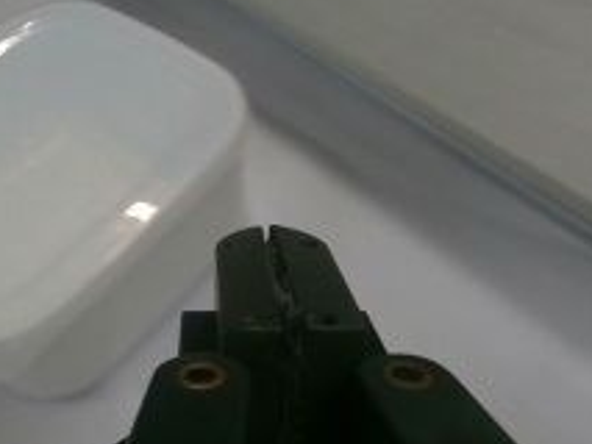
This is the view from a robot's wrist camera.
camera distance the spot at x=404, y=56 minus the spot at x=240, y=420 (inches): 8.5
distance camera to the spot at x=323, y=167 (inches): 10.3
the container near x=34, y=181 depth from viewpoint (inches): 7.0
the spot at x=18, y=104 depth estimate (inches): 7.8
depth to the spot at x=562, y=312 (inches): 8.9
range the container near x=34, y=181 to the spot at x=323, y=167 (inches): 4.9
